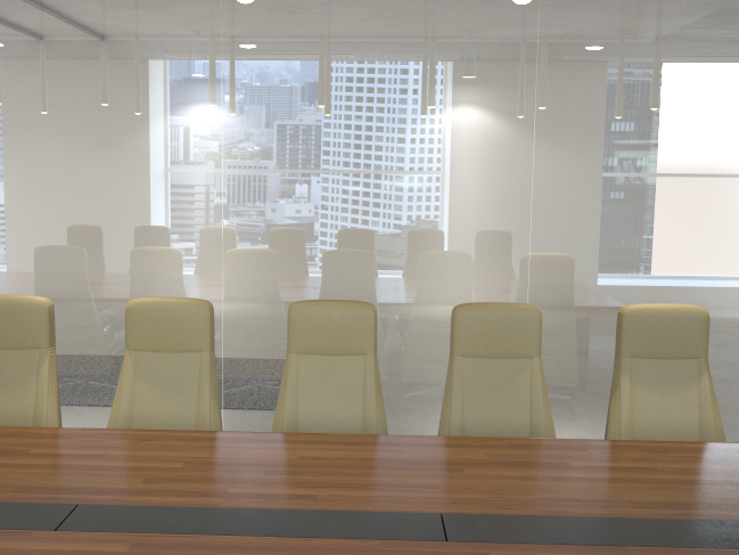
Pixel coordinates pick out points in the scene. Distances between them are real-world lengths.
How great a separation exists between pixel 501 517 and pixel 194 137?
3.96 meters

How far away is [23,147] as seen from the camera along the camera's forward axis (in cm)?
654

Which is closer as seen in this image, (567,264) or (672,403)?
(672,403)

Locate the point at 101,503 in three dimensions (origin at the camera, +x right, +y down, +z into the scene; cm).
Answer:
(-91, 76, 336)

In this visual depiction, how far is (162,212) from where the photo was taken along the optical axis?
21.6 feet

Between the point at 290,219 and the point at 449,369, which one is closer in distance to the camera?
the point at 449,369

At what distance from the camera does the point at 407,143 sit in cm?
653

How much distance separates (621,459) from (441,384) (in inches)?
106

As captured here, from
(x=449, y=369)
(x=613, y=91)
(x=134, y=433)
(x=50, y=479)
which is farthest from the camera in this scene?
(x=613, y=91)

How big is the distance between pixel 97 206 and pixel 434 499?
3893 mm

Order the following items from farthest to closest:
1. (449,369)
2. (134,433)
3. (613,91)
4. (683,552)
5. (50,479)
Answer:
(613,91)
(449,369)
(134,433)
(50,479)
(683,552)

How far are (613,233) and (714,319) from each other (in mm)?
872

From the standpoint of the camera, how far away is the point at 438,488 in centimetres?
361

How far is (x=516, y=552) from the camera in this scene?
9.86ft

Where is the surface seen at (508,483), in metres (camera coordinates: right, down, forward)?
(0.51, 0.75, 3.69)

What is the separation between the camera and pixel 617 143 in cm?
653

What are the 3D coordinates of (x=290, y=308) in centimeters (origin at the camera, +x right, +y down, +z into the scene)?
(-38, 15, 487)

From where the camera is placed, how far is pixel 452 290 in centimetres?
663

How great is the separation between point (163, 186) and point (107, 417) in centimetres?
160

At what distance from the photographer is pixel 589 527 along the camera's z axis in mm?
3243

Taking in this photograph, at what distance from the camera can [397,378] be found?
669 centimetres

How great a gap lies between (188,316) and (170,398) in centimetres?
41

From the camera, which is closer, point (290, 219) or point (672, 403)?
point (672, 403)
